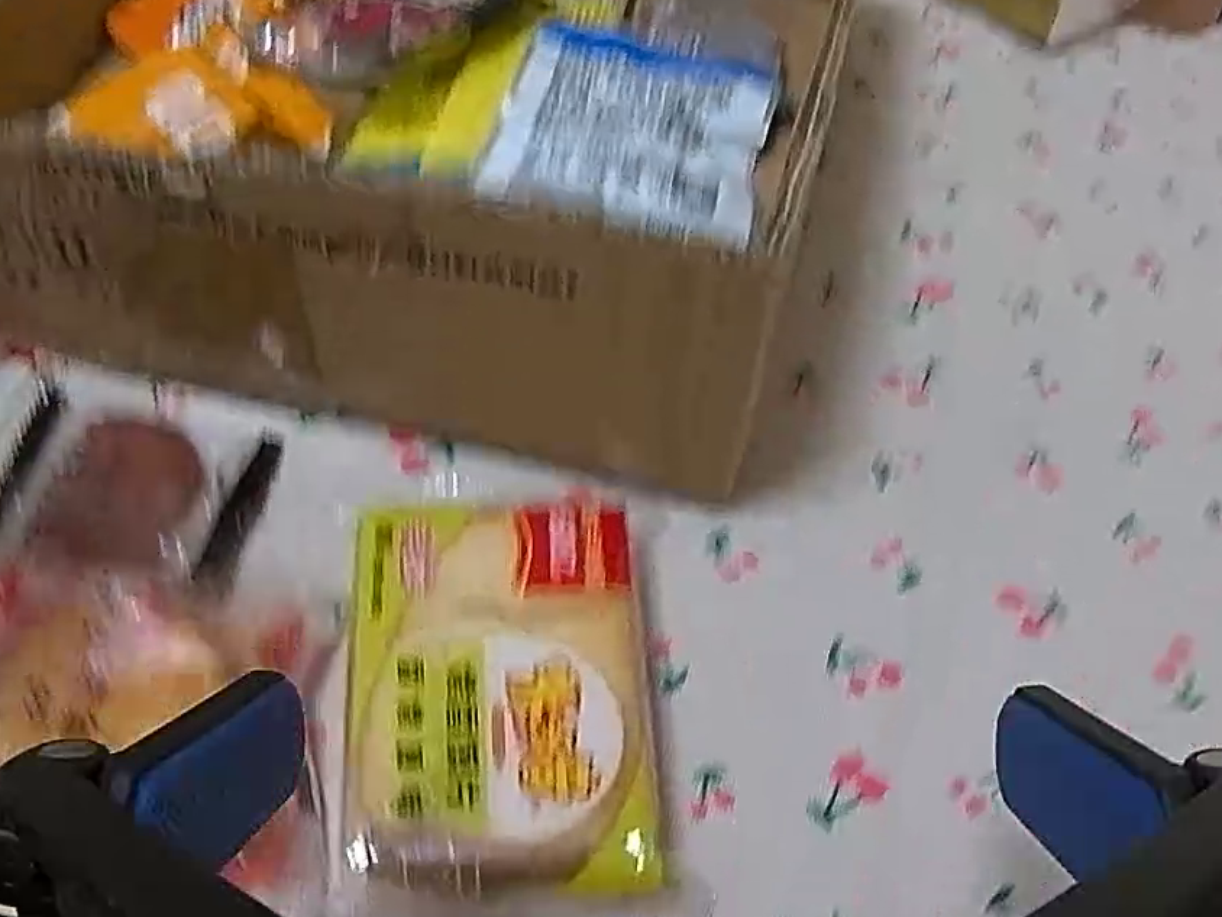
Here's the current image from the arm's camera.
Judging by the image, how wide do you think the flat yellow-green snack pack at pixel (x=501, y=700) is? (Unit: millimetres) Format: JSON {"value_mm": 57}
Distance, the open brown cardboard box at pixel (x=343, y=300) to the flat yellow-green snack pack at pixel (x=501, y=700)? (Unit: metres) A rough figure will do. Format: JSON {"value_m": 0.09}
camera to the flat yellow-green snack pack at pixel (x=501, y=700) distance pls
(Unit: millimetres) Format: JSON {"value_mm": 196}
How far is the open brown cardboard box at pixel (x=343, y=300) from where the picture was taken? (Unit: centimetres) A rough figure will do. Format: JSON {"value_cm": 22}
